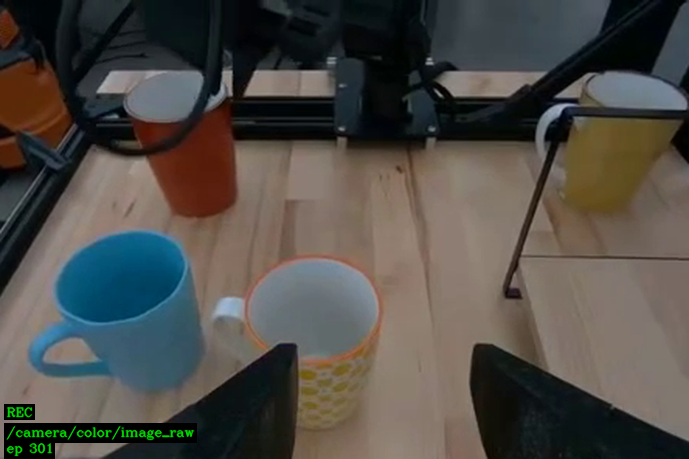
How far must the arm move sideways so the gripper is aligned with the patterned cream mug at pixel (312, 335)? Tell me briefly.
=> Probably 3.5cm to the left.
